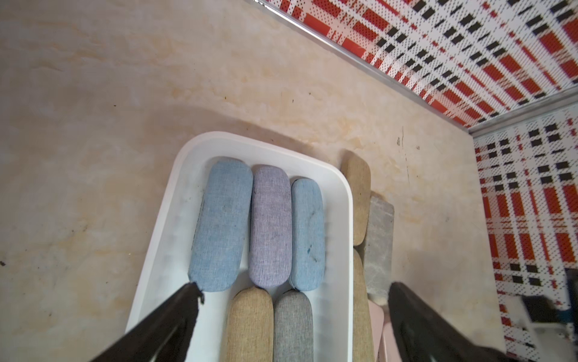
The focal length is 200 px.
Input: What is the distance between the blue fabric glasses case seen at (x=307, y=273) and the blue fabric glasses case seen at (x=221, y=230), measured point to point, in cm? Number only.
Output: 13.7
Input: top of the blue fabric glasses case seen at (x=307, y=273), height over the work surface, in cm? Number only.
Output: 3.9
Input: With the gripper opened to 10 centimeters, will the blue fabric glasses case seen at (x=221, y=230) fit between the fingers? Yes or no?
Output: yes
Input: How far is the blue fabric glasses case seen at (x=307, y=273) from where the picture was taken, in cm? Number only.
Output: 29.7
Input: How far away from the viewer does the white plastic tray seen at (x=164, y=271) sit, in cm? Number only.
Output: 24.4
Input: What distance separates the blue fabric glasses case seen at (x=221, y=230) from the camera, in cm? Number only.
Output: 25.4
